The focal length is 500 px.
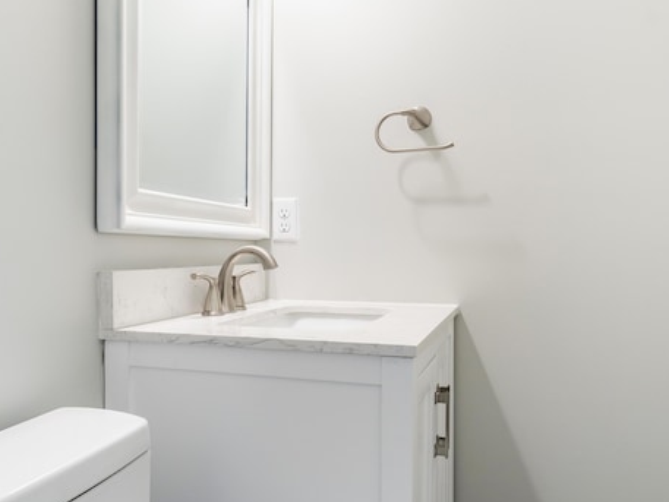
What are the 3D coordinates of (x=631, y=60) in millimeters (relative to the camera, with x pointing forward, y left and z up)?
(1233, -747, 478)

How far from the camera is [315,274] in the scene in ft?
4.86

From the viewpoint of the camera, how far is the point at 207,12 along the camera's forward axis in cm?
126

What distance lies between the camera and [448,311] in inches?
49.0

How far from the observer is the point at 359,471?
31.3 inches

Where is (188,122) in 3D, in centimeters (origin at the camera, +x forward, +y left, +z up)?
(119, 35, 30)

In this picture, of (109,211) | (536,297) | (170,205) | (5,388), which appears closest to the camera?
(5,388)

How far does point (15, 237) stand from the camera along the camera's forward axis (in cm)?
77

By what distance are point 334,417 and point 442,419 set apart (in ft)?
1.21

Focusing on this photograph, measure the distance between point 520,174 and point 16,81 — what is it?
112cm

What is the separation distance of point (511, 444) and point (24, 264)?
1192 millimetres

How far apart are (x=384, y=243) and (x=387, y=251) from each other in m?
0.02

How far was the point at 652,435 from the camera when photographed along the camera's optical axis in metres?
1.22

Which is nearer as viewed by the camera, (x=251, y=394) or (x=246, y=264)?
(x=251, y=394)

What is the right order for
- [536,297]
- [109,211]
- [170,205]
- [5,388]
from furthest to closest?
1. [536,297]
2. [170,205]
3. [109,211]
4. [5,388]

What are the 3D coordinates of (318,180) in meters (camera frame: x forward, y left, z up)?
(1.48, 0.05, 0.21)

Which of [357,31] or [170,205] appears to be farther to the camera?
[357,31]

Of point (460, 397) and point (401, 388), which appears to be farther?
point (460, 397)

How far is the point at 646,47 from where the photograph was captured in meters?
1.22

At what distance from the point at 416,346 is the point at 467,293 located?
2.08 feet

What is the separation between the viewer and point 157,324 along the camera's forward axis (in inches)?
39.5

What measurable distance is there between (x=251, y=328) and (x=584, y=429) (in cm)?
91

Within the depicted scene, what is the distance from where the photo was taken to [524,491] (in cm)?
130
